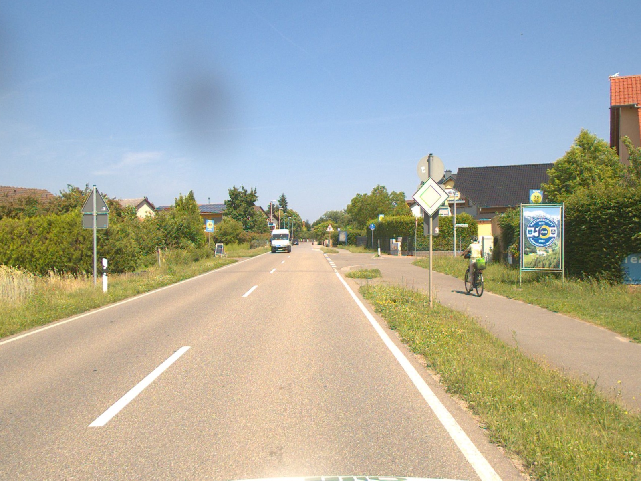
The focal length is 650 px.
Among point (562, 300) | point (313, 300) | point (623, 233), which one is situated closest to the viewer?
point (313, 300)

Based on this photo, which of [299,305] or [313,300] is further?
[313,300]

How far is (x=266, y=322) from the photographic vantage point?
1204cm

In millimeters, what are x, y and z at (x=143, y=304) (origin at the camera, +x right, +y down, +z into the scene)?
(-4392, 1519, 16093)

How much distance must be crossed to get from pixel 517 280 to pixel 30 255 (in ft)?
73.1

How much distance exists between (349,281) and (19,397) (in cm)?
1792

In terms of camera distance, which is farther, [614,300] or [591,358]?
[614,300]

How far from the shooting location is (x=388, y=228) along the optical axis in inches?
2437

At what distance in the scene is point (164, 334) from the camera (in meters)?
10.4

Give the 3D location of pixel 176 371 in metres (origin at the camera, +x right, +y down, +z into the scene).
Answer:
(-1.67, 1.45, 7.50)

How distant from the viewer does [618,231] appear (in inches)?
825

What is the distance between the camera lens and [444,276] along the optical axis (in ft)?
88.6

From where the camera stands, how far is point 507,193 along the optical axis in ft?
202

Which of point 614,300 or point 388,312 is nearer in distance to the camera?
point 388,312

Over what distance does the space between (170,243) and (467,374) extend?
3142 cm

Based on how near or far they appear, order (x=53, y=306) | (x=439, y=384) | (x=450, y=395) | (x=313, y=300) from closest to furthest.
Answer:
(x=450, y=395) → (x=439, y=384) → (x=53, y=306) → (x=313, y=300)

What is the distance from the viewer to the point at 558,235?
72.2 ft

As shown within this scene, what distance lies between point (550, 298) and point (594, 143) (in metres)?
11.1

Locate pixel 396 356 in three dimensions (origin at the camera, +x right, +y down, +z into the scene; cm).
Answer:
(101, 146, 859)

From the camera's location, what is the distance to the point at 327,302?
16.0 meters

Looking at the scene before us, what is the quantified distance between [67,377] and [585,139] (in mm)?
24637

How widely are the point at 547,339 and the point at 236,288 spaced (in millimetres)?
10632

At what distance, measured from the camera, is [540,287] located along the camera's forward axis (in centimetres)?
2184
